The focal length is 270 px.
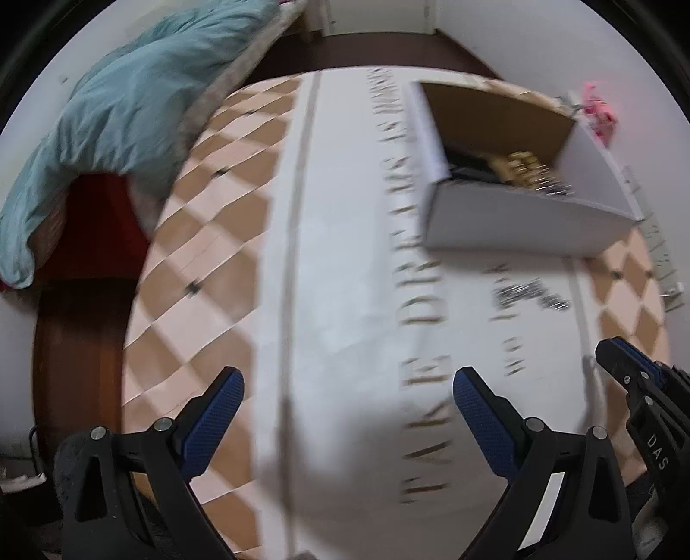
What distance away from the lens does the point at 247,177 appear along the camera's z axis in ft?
0.71

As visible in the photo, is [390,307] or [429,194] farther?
[390,307]

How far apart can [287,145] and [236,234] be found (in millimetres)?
108

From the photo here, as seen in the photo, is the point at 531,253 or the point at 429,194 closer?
the point at 429,194

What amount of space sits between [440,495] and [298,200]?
0.779 ft

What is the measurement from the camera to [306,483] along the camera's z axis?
0.13m

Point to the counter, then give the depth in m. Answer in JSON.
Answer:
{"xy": [207, 241], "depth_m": 0.198}

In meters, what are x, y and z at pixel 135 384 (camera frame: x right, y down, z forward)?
(-0.176, 0.076, 0.157)

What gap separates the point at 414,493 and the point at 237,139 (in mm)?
359

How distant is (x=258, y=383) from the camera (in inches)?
6.17

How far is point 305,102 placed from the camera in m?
0.26

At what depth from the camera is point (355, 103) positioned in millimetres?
248

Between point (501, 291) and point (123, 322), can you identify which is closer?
point (501, 291)

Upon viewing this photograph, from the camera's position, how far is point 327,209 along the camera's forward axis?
19.7 cm

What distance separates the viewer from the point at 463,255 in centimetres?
17.4

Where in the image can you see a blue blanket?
(125, 99)

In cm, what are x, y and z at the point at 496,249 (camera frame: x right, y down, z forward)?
(10.8, -3.2, 16.8)

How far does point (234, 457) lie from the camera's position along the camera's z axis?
14.0 centimetres

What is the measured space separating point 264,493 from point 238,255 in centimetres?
17.3
